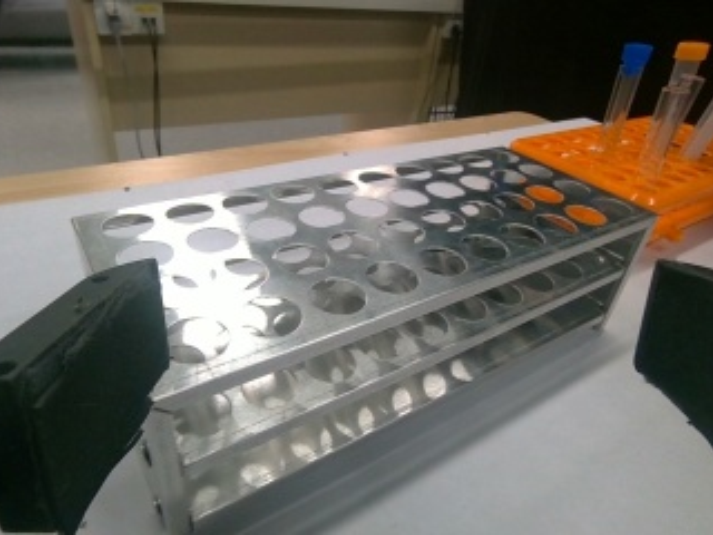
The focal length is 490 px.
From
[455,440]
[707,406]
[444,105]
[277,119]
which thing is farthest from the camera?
[444,105]

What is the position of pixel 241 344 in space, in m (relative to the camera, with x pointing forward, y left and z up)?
(0.135, 0.032, -0.022)

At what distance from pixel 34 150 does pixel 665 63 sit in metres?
2.300

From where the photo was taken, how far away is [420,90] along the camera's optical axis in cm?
192.1

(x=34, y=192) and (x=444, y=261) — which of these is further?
(x=34, y=192)

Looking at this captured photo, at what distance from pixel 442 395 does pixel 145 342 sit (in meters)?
0.152

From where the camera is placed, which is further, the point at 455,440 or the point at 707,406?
the point at 455,440

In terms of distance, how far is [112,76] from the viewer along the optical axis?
135.3 centimetres

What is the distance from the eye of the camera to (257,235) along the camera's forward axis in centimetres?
18.4

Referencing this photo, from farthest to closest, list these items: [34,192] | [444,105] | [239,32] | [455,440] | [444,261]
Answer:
[444,105] > [239,32] > [34,192] > [455,440] > [444,261]

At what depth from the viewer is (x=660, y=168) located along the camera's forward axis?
35.9cm

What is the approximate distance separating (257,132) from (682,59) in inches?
62.49

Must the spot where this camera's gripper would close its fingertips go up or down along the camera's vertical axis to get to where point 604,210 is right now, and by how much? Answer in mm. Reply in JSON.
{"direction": "up", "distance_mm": 30}

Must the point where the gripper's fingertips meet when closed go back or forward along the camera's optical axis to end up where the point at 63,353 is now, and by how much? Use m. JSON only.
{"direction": "back", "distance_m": 0.050}

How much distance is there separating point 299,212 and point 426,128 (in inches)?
18.82

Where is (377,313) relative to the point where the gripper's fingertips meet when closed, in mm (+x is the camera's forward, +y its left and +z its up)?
(43, 1, -13)

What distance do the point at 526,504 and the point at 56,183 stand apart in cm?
41.6

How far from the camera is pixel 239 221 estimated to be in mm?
191

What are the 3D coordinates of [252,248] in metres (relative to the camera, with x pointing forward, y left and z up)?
(0.176, 0.038, 0.007)

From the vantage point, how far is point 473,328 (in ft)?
0.633

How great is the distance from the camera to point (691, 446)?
21.4cm

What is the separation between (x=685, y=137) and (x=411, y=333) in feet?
1.399

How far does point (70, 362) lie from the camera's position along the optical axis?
0.203 ft

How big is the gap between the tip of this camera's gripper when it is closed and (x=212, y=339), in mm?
57

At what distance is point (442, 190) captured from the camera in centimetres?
23.4

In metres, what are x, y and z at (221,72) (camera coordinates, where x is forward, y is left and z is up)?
(1.516, 0.426, 0.616)

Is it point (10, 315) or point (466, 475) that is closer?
point (466, 475)
